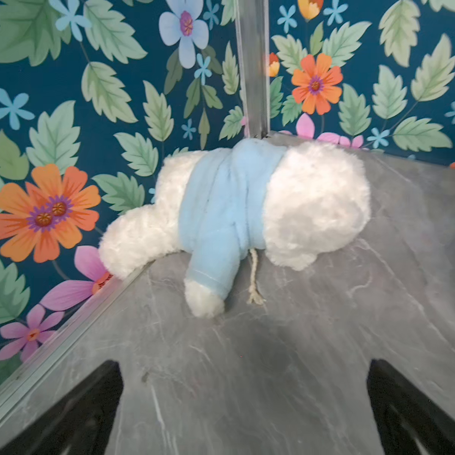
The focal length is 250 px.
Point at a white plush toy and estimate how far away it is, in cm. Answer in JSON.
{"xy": [282, 200], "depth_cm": 20.6}
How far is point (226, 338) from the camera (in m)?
0.233
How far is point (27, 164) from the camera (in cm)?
23.0
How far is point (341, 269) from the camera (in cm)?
27.0
